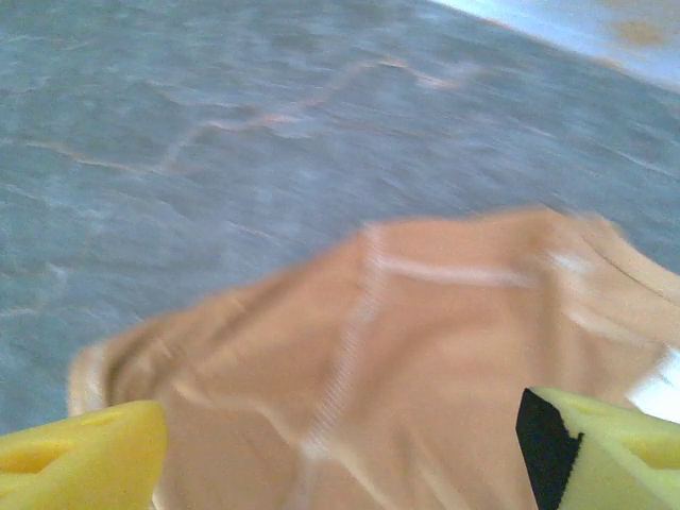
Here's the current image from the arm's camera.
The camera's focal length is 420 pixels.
How far does the camera sit from the surface at <294, 454> in cm?
Answer:
roughly 20.4cm
How far does the camera sit from the surface at <543, 459> in cm?
Answer:
roughly 7.9cm
How far does the camera sit from the surface at <540, 205> in cm?
Answer:
roughly 23.1cm
How far does the camera sit from the surface at <638, 103> in cm?
Answer:
roughly 24.5cm
How far does the camera sit from the surface at <46, 21> in cm?
Answer:
roughly 24.6cm
How far does the camera sit from the surface at <372, 38> in cm?
Answer:
roughly 24.9cm
dist the surface at <543, 459> to the surface at <46, 21> in cm?
Answer:
roughly 32.3cm
Estimate, in the real 3D scene, the distance from the surface at <540, 205> to the surface at <612, 282>. (in cm)
Answer:
roughly 5.6cm
